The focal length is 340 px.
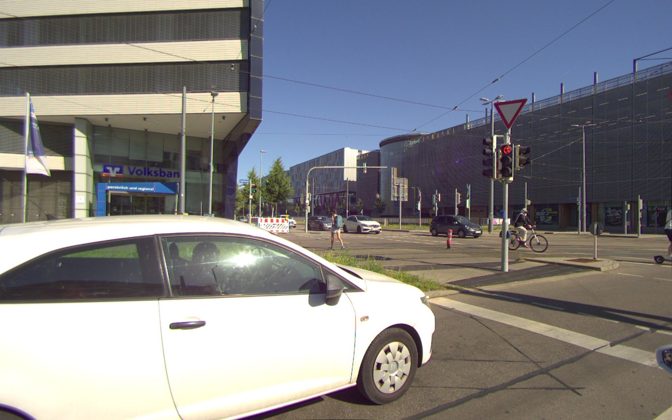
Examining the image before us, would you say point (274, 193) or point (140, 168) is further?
point (274, 193)

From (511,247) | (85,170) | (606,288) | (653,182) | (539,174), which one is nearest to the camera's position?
(606,288)

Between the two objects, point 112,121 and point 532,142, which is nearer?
point 112,121

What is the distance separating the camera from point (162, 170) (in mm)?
31217

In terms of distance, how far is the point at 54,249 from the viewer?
1.84m

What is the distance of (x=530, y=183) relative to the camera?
66661mm

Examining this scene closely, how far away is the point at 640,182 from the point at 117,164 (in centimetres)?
6767

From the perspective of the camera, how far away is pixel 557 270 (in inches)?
349

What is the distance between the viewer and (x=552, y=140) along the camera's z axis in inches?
2476

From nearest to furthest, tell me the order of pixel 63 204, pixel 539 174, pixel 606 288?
pixel 606 288
pixel 63 204
pixel 539 174

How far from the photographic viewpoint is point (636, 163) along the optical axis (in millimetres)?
51953

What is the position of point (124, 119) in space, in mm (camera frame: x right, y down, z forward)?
(-17163, -7184, 27571)

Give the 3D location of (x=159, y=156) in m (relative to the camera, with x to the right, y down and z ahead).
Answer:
(-16.32, -4.91, 31.46)

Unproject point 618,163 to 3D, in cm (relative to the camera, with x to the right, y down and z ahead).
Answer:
(4380, -730, 5397)

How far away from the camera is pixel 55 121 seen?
2803 centimetres

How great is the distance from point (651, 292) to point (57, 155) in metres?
36.4

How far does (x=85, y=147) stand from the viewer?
90.1 ft

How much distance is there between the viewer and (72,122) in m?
26.4

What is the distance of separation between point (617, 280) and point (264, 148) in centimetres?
3708

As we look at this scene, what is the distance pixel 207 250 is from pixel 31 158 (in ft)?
68.4

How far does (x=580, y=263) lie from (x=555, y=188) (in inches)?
2436

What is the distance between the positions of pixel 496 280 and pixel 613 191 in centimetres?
6181

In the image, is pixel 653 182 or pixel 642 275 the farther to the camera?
pixel 653 182
